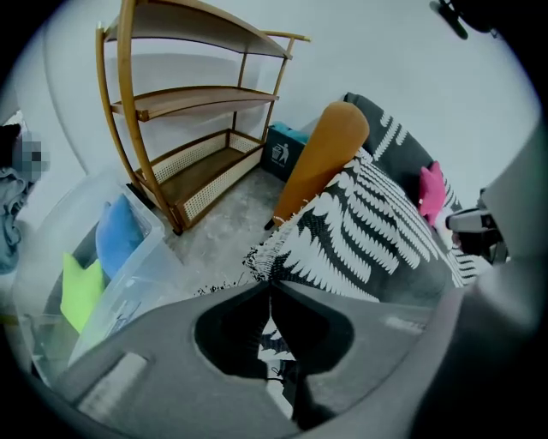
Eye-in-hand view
distance camera the spot at pixel (219,320) 0.055 metres.
Is the spot at pixel (342,321) nearer than 0.02 metres to the camera or not? Reply YES or NO. NO.
